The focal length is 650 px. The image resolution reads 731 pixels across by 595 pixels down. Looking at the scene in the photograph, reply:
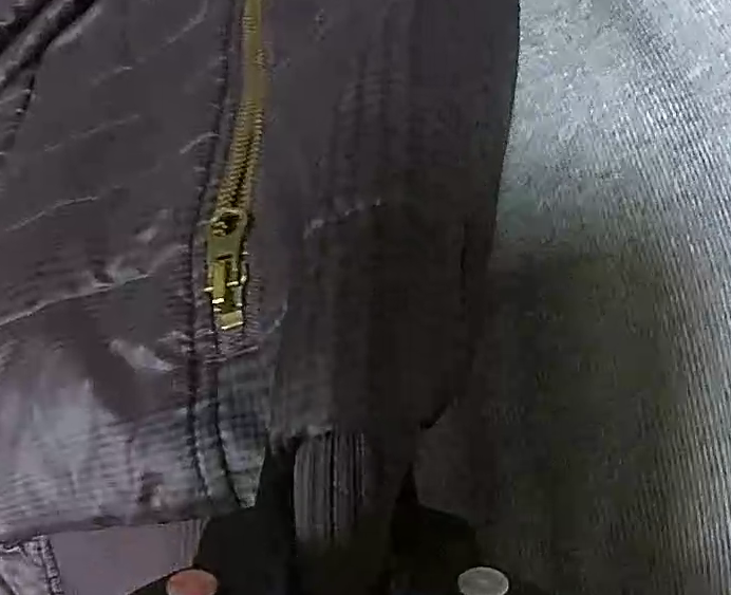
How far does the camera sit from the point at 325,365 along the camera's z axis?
95mm

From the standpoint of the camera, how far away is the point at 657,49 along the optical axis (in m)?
0.135

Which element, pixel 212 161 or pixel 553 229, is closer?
pixel 553 229

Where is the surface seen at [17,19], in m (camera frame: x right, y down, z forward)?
(-0.195, -0.157, 0.307)

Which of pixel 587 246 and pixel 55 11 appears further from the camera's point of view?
pixel 55 11

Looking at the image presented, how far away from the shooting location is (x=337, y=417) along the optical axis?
0.300 ft

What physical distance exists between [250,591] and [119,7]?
0.904 feet

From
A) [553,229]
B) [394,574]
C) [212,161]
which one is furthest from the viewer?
[212,161]

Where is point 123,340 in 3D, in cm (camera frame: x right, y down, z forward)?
(-6.1, 1.1, 15.7)

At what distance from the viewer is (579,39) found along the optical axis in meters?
0.148

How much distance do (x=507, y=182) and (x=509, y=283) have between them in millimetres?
25

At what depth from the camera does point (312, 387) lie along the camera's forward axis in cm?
9.5

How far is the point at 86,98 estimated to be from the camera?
0.241 meters

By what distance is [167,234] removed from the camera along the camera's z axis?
0.168 m

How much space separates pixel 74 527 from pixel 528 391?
12.3 cm

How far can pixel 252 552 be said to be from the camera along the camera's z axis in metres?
0.087

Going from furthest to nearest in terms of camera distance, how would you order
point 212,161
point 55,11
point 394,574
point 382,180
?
point 55,11 → point 212,161 → point 382,180 → point 394,574

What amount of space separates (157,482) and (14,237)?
0.128 m

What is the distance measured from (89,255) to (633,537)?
16.1 centimetres

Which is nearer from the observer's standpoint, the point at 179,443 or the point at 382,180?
the point at 382,180

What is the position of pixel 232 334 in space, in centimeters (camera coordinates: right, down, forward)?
(-3.0, 0.8, 14.4)

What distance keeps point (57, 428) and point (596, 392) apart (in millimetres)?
132

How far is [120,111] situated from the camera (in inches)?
8.58
